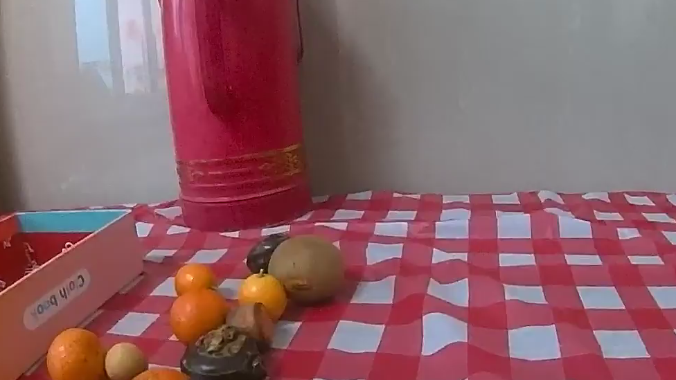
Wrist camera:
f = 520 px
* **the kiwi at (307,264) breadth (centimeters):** 4.6
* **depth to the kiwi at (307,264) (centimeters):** 34.6
